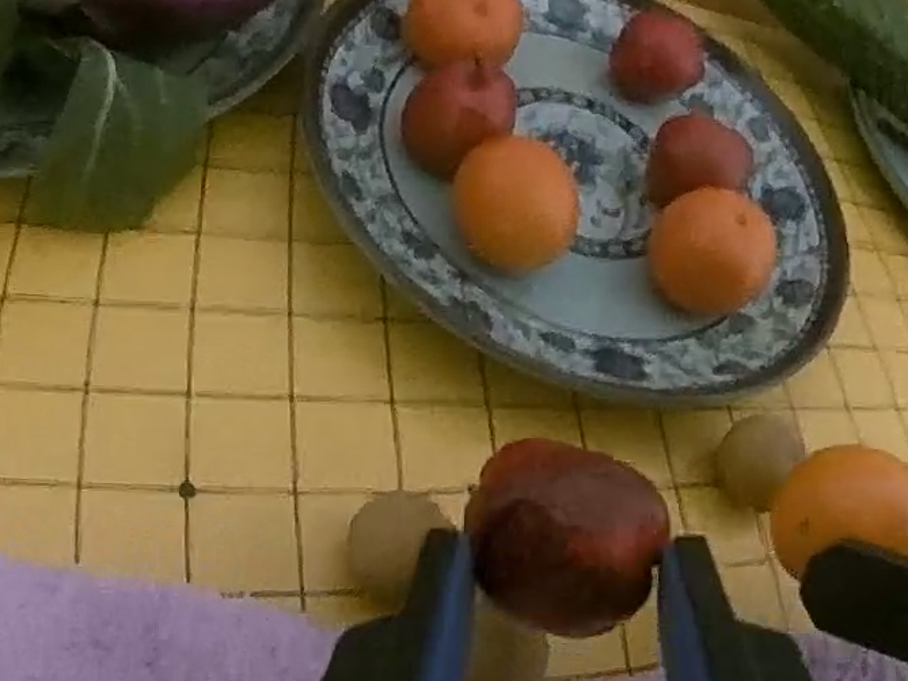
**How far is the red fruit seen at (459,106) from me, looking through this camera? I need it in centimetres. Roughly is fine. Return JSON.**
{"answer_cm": 21}

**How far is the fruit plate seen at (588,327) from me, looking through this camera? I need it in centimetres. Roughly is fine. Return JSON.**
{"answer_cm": 22}

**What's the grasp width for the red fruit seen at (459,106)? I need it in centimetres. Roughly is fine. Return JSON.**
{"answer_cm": 3}

